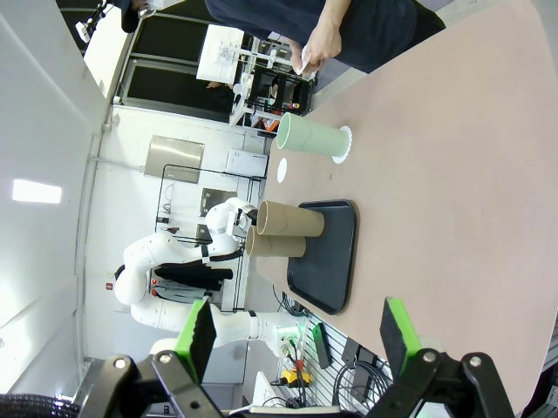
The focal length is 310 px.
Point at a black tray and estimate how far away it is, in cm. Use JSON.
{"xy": [318, 276], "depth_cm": 78.6}
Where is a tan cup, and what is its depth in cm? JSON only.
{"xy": [277, 218], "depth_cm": 74.0}
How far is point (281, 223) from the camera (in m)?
0.746
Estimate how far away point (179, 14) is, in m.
4.264
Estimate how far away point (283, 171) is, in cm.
115.6
